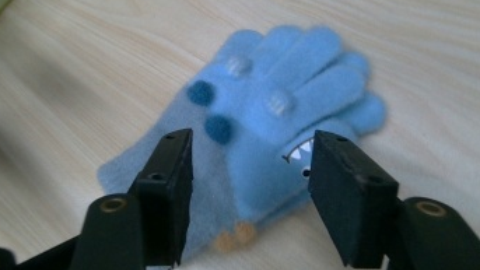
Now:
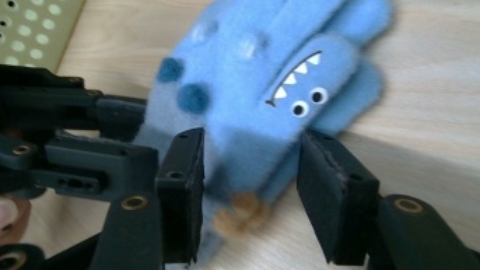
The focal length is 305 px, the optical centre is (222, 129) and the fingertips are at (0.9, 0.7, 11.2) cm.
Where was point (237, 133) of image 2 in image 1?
[253, 174]
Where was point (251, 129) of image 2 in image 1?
[265, 174]
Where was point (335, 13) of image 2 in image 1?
[350, 105]
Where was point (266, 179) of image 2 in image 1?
[266, 216]
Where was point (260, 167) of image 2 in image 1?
[267, 207]
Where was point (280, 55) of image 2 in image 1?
[302, 121]
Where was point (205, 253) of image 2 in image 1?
[187, 256]
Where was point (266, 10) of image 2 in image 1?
[298, 76]
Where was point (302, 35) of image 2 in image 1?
[323, 113]
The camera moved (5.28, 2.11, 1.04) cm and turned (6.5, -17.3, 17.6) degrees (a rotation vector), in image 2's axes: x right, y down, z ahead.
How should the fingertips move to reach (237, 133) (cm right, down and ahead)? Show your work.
Same point in image 1: (253, 174)
Lens distortion: small
Corrected for the turn = (253, 174) rotated by (-6.5, 17.3, -17.6) degrees = (372, 187)
Parallax in x = 372 - 237 = 135 px
Pixels from centre = 372 - 222 = 150 px
Depth = (focal length * move right - pixels from centre * move ahead) / parallax = (305 * 5.28 - 150 * 1.04) / 135 = (1610.4 - 156) / 135 = 1454.4 / 135 = 10.8 cm
Right of the camera = (x - centre x) * depth / focal length = (237 - 222) * 10.8 / 305 = 0.5 cm
Down from the camera = (y - centre y) * depth / focal length = (133 - 129) * 10.8 / 305 = 0.1 cm
Offset = (right, down, depth) - fingertips = (0.5, 0.1, 10.8) - (0.9, 0.7, 11.2) = (-0.4, -0.6, -0.4) cm
Is that point where the fingertips would close? yes
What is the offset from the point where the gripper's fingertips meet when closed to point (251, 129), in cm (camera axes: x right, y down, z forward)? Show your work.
Same point in image 1: (265, 174)
Lens distortion: small
Corrected for the turn = (265, 174) rotated by (-6.5, 17.3, -17.6) degrees = (387, 184)
Parallax in x = 387 - 251 = 136 px
Pixels from centre = 387 - 222 = 165 px
Depth = (focal length * move right - pixels from centre * move ahead) / parallax = (305 * 5.28 - 165 * 1.04) / 136 = (1610.4 - 171.6) / 136 = 1438.8 / 136 = 10.6 cm
Right of the camera = (x - centre x) * depth / focal length = (251 - 222) * 10.6 / 305 = 1.0 cm
Down from the camera = (y - centre y) * depth / focal length = (129 - 129) * 10.6 / 305 = 0.0 cm
Offset = (right, down, depth) - fingertips = (1.0, 0.0, 10.6) - (0.9, 0.7, 11.2) = (0.1, -0.7, -0.6) cm
Is that point where the fingertips would close? yes
